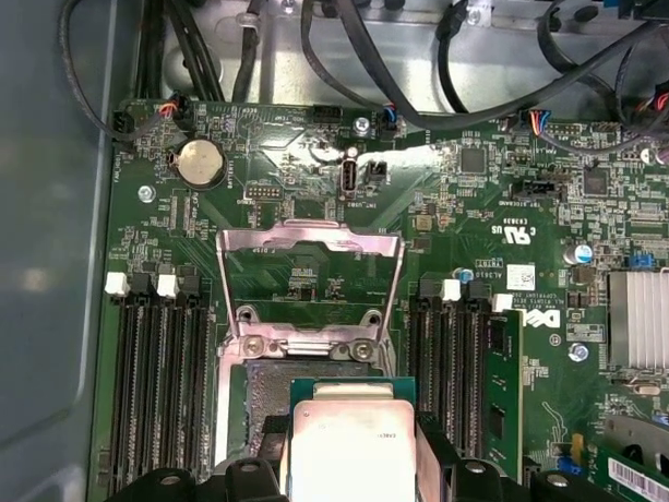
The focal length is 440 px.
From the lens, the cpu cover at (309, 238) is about 19.2 cm away.
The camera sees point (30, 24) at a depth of 13.7 cm.
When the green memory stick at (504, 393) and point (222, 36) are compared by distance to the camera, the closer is the green memory stick at (504, 393).
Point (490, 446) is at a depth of 17.7 cm.
